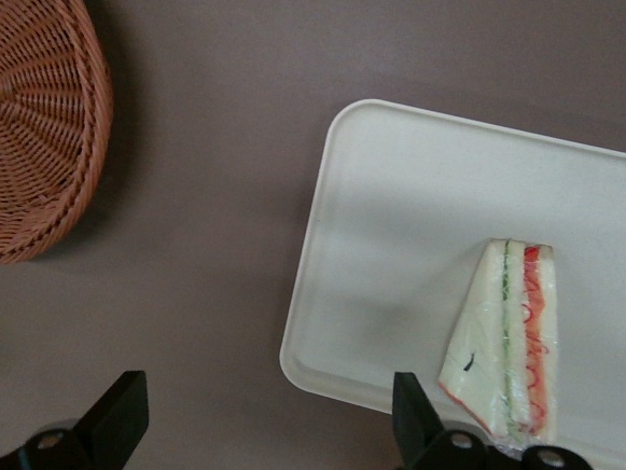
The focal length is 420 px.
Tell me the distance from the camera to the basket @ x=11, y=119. 0.358 m.
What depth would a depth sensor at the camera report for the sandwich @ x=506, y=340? 0.299 m.
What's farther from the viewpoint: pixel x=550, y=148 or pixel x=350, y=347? Pixel x=350, y=347.
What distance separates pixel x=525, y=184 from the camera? 0.324 m.
